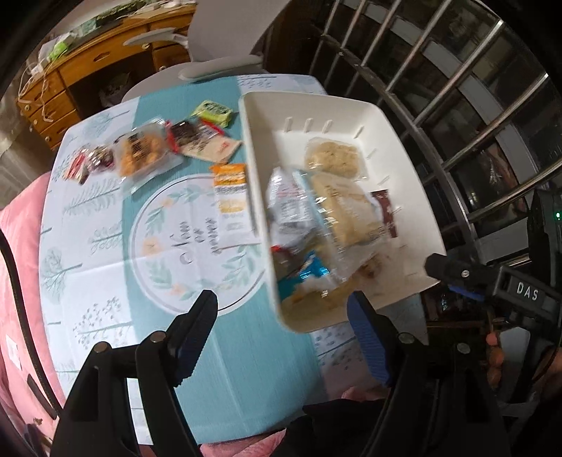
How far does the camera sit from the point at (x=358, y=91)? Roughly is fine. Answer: 19 inches
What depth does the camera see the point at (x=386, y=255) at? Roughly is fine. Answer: 13 inches
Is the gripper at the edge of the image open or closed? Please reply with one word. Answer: Open
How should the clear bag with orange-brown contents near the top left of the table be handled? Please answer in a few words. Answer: Grasp gently, avoiding crushing the contents.
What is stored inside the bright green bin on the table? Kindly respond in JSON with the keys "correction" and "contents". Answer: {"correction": "The bin on the table is white, not bright green.", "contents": "several packaged items, some in clear plastic wrapping"}
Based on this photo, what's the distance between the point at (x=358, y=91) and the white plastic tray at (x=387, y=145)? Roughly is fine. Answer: 12 inches
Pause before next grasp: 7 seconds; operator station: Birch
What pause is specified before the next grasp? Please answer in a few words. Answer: 7 seconds
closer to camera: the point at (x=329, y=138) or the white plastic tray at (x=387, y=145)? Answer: the white plastic tray at (x=387, y=145)
